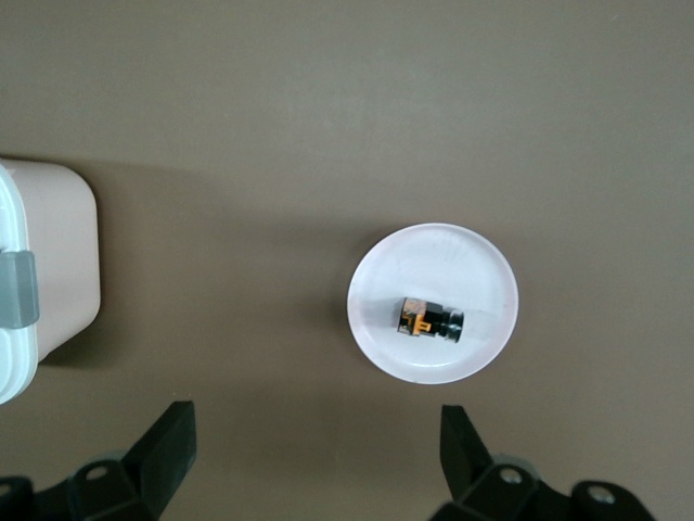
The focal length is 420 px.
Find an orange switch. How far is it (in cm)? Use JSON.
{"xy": [428, 319], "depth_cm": 44.4}
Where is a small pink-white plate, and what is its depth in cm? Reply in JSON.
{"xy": [434, 262], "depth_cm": 46.5}
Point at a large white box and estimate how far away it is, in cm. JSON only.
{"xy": [43, 262], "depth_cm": 37.2}
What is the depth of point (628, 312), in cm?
46.2
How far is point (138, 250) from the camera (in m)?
0.489
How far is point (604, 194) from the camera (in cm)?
43.7
